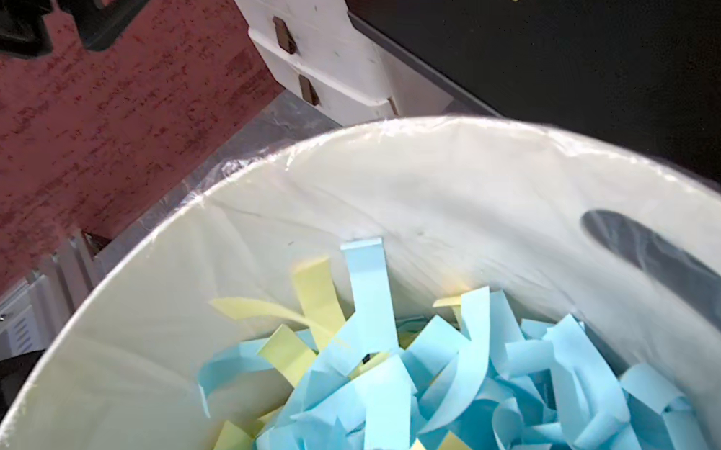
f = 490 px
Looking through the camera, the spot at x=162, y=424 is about 8.8 in away.
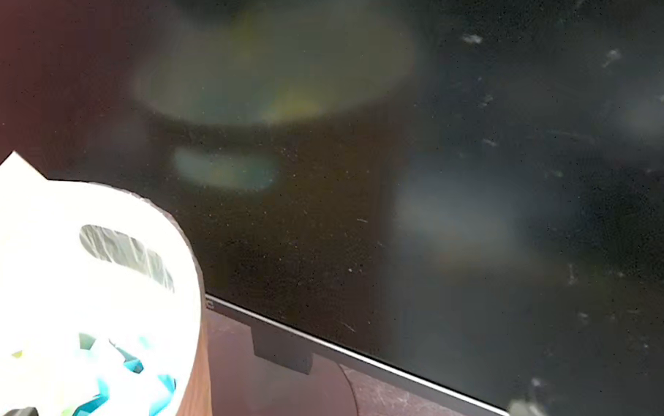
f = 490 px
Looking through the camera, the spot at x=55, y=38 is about 11.8 in away.
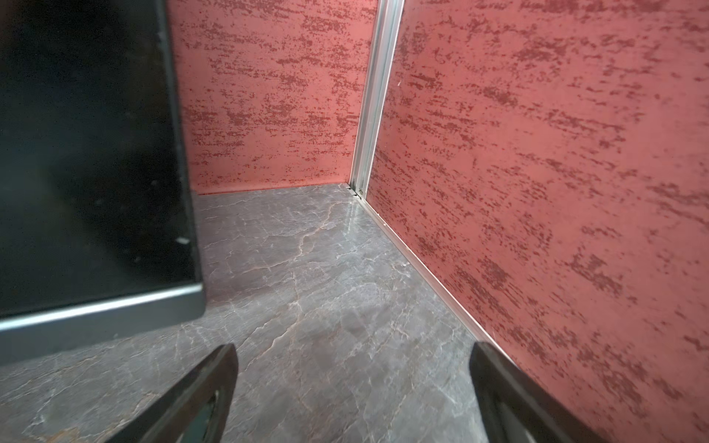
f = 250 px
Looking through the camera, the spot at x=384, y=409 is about 8.5 in away.
